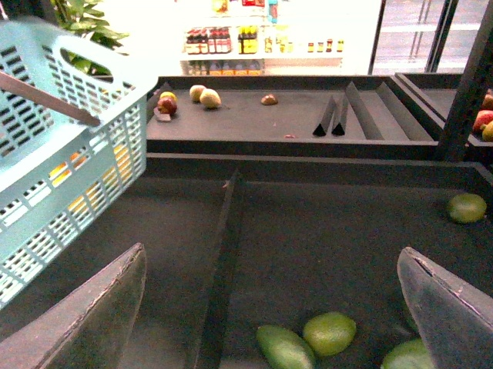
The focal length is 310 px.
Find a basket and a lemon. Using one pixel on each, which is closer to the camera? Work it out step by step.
Basket: pixel (74, 182), depth ≈ 35.6 cm
Lemon: pixel (329, 332), depth ≈ 44.6 cm
Compare the depths: 35.6 < 44.6
Answer: basket
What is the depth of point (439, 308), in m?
0.081
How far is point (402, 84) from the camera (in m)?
1.174
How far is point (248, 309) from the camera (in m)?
0.533
